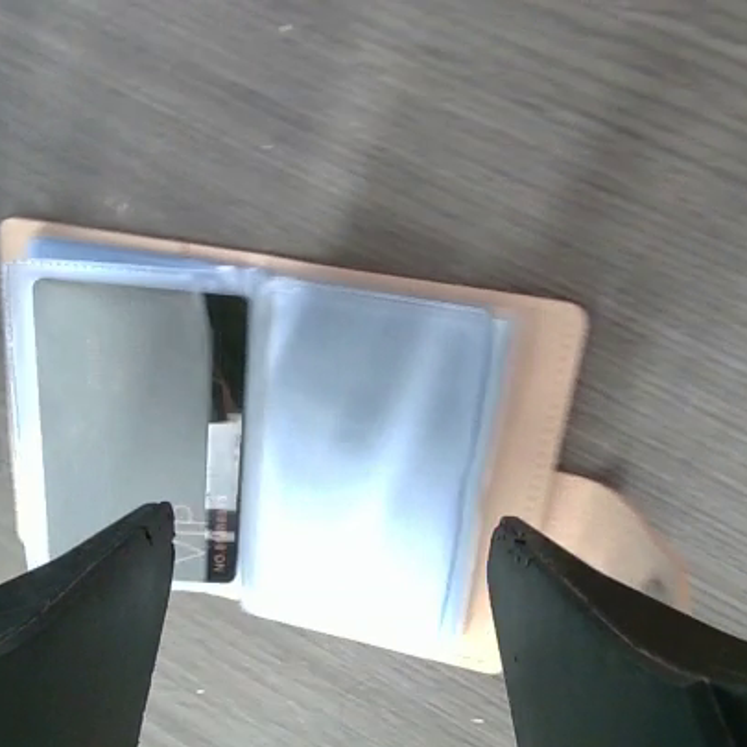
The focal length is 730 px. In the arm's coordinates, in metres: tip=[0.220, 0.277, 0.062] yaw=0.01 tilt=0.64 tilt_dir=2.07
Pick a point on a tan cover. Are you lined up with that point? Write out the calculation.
Tan cover: pixel (578, 511)
Going straight down, the gripper lands at: (381, 465)
Offset right in the image ≈ 0.050 m
Offset up in the image ≈ -0.008 m
Image right, in the arm's axes = (cos(yaw), sin(yaw)) = (cos(0.01), sin(0.01)) = (1.000, 0.010)
Image up, in the arm's axes = (-sin(yaw), cos(yaw)) = (-0.010, 1.000)
Move = offset right · image right + offset up · image up = 0.050 · (1.000, 0.010) + (-0.008) · (-0.010, 1.000) = (0.050, -0.007) m
New position = tip + move = (0.220, 0.277) + (0.050, -0.007) = (0.270, 0.270) m
Length of the move = √(0.050² + (-0.007)²) = 0.050 m
Lined up (within 0.02 m)? 0.050 ≥ 0.02, so no
